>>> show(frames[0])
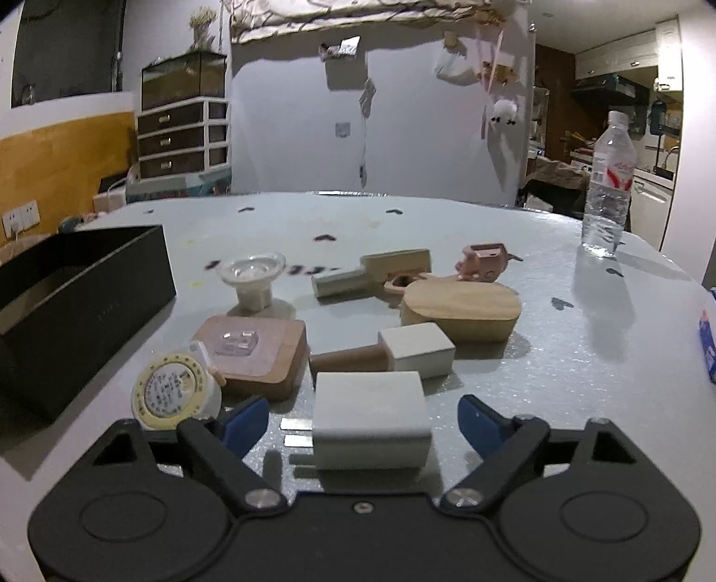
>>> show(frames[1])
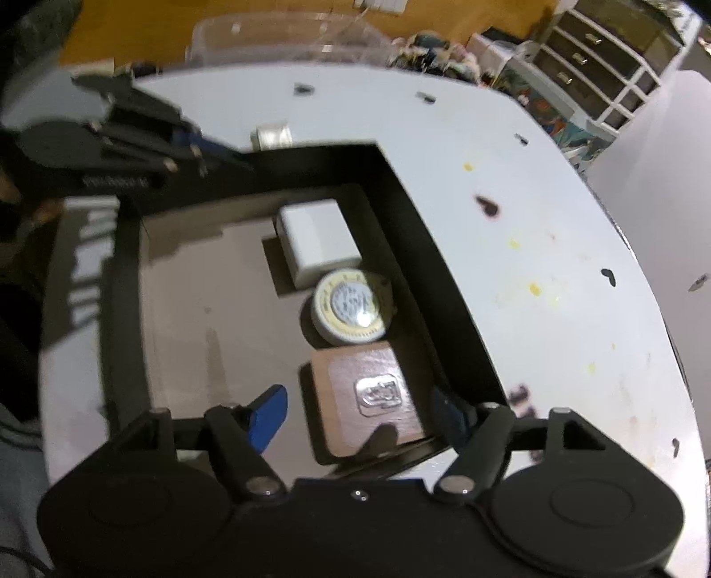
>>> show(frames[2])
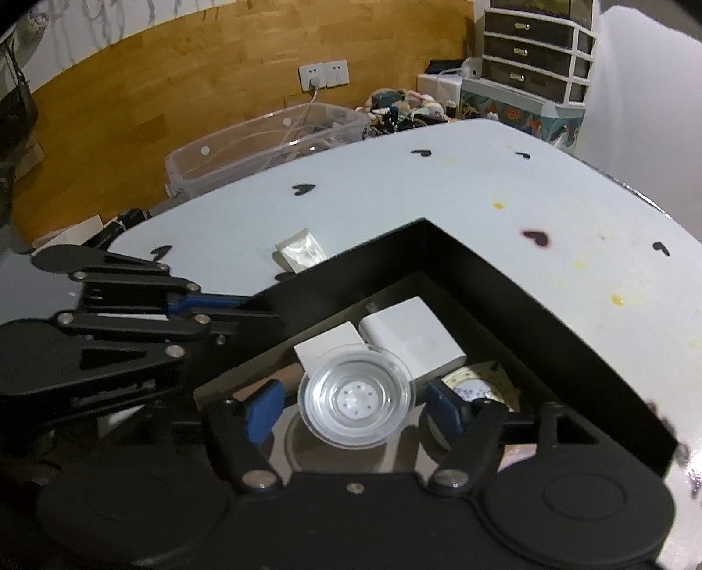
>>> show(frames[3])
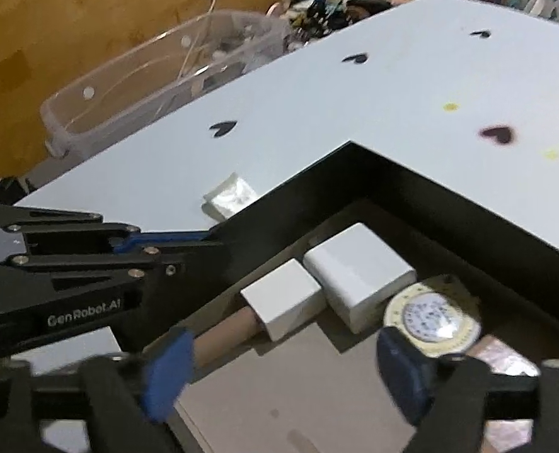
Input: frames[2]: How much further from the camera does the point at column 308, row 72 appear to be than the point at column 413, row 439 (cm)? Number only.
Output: 66
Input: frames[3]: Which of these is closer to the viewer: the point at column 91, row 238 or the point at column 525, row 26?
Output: point at column 91, row 238
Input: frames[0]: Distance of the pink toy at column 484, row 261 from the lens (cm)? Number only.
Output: 30
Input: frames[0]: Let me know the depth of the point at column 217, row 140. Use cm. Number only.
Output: 116
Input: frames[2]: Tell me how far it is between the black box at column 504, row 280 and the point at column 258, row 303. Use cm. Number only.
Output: 13
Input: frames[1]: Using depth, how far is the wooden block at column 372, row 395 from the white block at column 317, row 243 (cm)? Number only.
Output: 11
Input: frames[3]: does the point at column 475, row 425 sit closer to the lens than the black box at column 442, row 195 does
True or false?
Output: true
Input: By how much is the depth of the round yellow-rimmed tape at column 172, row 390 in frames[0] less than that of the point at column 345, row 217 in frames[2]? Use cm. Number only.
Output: 17
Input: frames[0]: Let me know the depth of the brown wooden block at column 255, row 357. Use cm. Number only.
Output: 20
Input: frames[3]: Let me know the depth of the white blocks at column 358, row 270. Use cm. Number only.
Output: 26
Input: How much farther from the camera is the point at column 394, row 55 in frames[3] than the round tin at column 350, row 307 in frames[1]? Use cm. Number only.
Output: 30
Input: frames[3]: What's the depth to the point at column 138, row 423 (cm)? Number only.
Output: 7
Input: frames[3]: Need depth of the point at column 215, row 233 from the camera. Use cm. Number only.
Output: 25
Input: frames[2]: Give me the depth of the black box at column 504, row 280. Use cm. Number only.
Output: 16
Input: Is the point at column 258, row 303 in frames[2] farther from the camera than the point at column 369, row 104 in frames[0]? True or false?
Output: false
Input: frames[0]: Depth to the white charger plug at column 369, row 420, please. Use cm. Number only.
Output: 14
